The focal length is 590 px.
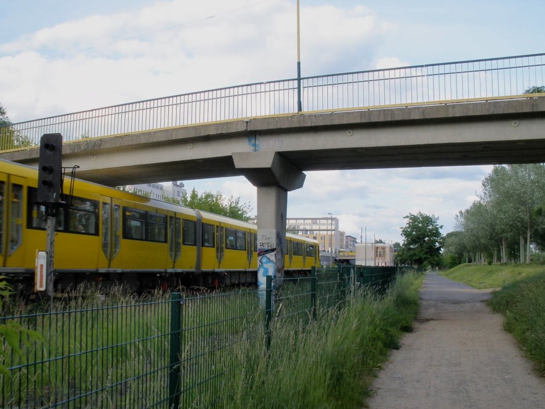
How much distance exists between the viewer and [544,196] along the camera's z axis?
47407 millimetres

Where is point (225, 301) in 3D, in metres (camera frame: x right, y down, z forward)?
(-0.42, 0.86, 5.20)

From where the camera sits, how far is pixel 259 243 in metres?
20.7

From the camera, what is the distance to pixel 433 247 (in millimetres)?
60127

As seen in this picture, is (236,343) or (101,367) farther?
(236,343)

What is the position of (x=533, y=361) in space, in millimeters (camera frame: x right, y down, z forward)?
(4185, 2509, 9562)

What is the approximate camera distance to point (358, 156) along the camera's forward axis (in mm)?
19816

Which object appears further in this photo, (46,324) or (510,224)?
(510,224)

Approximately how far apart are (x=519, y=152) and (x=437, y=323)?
6.44 metres

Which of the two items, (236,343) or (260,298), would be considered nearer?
(236,343)

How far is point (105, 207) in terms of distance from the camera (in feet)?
54.3

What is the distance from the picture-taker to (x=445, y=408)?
6979 millimetres

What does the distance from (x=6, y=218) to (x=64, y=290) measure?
2.91 m

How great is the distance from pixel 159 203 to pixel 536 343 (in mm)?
13551

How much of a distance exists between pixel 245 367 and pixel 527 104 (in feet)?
44.8

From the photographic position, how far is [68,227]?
14.9 meters

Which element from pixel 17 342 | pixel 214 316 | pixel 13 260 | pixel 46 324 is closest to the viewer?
pixel 17 342

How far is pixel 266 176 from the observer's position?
19864 millimetres

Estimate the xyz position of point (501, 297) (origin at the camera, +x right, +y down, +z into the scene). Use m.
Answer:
(7.25, 2.96, 18.82)

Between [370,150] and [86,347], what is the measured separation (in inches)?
628

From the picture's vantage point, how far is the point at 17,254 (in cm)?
1302

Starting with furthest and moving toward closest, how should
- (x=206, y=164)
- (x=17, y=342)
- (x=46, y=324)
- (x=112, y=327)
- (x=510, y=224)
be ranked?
(x=510, y=224), (x=206, y=164), (x=112, y=327), (x=46, y=324), (x=17, y=342)

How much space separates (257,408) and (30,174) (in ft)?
35.5
